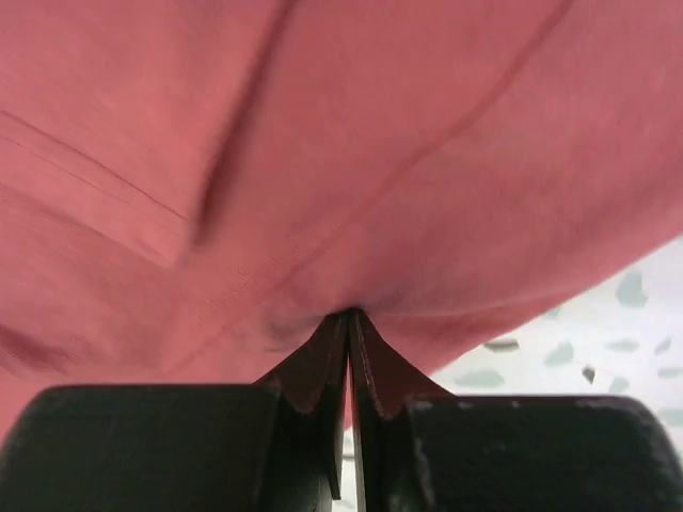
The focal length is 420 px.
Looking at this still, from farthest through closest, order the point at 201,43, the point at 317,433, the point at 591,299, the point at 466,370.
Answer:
the point at 466,370, the point at 591,299, the point at 201,43, the point at 317,433

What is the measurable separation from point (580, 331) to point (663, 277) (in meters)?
0.033

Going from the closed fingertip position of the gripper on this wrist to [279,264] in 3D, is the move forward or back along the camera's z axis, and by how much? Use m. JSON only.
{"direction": "back", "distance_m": 0.019}

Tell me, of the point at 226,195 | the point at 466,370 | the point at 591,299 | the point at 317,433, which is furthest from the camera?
the point at 466,370

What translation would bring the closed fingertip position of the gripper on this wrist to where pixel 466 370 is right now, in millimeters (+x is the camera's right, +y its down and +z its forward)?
(50, 27, 24)

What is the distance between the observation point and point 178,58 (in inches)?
3.74

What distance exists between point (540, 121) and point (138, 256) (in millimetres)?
121

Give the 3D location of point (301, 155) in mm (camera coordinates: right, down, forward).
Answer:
(-13, -28, 111)

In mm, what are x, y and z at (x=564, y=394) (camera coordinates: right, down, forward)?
(94, 58, 183)

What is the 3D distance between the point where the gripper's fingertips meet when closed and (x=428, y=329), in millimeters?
30

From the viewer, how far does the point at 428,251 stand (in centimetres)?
12.8

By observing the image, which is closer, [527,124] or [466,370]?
[527,124]

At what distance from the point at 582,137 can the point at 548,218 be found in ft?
0.079

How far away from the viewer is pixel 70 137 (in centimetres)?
10.6

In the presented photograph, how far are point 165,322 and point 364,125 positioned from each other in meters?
0.095

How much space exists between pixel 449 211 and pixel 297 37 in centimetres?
6.1

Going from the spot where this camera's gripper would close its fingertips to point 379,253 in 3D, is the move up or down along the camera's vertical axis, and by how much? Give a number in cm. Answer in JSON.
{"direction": "up", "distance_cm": 2.1}

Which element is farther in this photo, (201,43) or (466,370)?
(466,370)

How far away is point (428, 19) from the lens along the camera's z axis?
0.306 ft

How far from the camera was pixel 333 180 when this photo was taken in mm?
115

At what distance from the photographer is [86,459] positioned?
3.0 centimetres

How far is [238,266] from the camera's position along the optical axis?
0.430 feet

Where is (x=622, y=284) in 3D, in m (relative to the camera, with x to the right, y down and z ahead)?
(0.095, 0.008, 0.145)

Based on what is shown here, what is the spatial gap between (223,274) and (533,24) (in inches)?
4.23

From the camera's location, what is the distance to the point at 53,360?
148mm

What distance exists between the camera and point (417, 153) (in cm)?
11.3

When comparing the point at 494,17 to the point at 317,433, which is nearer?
the point at 317,433
